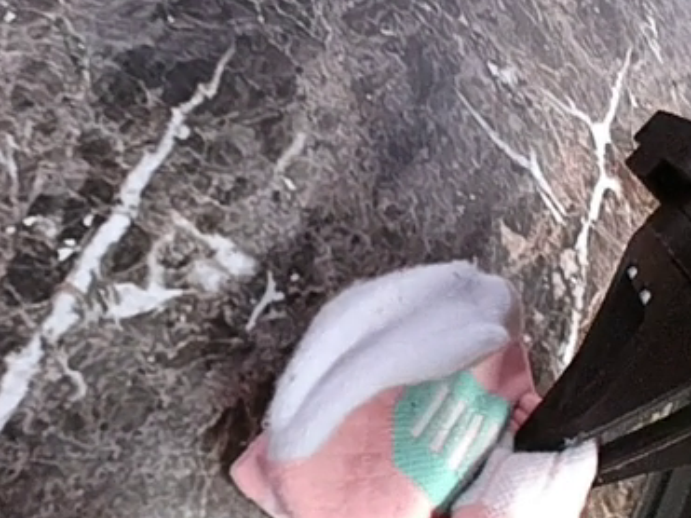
- Is the distance from the camera to pixel <572, 179> greater than the distance to pixel <688, 36>? Format: JSON
- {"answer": false}
- What's the z-distance of pixel <474, 148> from the camera in inches? Format: JSON
- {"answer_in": 9.5}
- Checking: how far is pixel <477, 451> from my camera right now in inches? Format: JSON
- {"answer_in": 7.0}
